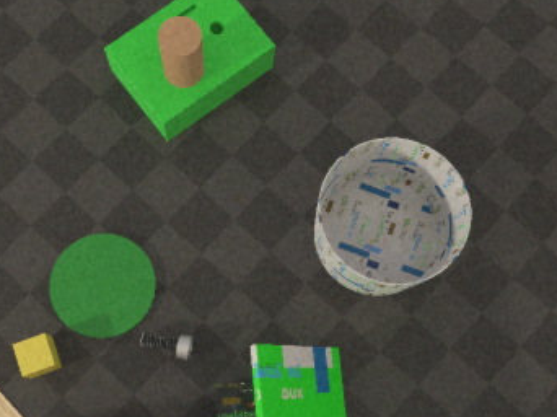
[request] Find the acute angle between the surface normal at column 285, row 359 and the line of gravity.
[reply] 47°
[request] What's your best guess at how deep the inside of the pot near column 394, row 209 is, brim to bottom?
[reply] 70mm
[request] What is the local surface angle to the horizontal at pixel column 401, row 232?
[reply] 0°
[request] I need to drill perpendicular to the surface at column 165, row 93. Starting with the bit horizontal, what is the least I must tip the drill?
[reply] 89°
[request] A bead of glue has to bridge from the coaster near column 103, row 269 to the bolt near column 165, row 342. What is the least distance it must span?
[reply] 10mm
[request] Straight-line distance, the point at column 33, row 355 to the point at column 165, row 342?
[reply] 100mm
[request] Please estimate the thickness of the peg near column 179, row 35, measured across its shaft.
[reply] 32mm
